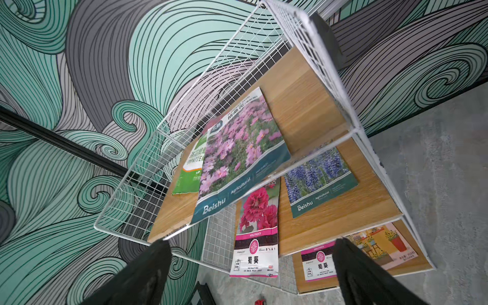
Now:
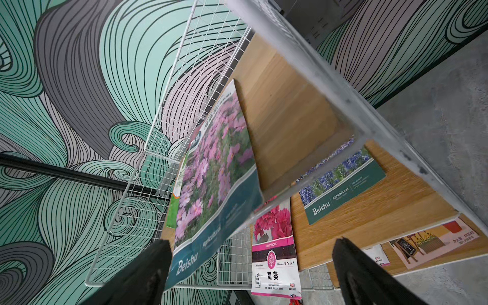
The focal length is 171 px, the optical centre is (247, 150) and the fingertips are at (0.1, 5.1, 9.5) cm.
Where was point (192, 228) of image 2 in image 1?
[217, 185]
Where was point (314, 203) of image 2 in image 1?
[300, 201]
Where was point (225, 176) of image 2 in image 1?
[254, 148]
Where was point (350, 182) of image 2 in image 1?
[331, 187]
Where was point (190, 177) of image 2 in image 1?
[212, 152]
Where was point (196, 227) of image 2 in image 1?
[221, 184]
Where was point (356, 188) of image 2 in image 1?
[335, 192]
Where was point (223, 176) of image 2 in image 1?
[251, 149]
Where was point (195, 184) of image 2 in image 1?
[218, 157]
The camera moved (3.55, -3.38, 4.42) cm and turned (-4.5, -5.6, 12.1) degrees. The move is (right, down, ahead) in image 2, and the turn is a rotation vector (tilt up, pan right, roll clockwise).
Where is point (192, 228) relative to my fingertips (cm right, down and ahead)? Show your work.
Same point in image 1: (217, 185)
Lens distortion: small
Corrected for the turn = (217, 185) rotated by (4.5, 5.6, -12.1) degrees = (241, 175)
Disparity in y = 175 − 228 = -53 px
Pixels from centre = 175 − 150 = 25 px
Depth = (focal length × move down − pixels from centre × move ahead) / disparity = (171 × (-3.38) − 25 × 4.42) / (-53) = (-577.98 − 110.5) / (-53) = -688.48 / (-53) = 13.0 cm
Right of the camera ≈ -4.3 cm
Down from the camera ≈ 5.6 cm
From the fingertips = (right, down, depth) − fingertips = (-4.3, 5.6, 13.0) − (0.1, 5.1, 9.5) = (-4.4, 0.5, 3.5) cm
Would closing now pinch that exact spot? no
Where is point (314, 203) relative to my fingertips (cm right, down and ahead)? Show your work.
Same point in image 1: (300, 201)
Lens distortion: small
Corrected for the turn = (300, 201) rotated by (4.5, 5.6, -12.1) degrees = (326, 174)
Disparity in y = 174 − 203 = -29 px
Pixels from centre = 174 − 150 = 24 px
Depth = (focal length × move down − pixels from centre × move ahead) / disparity = (171 × (-3.38) − 24 × 4.42) / (-29) = (-577.98 − 106.08) / (-29) = -684.06 / (-29) = 23.6 cm
Right of the camera ≈ 9.2 cm
Down from the camera ≈ 6.8 cm
From the fingertips = (right, down, depth) − fingertips = (9.2, 6.8, 23.6) − (0.1, 5.1, 9.5) = (9.1, 1.7, 14.1) cm
Would closing now pinch that exact spot? no
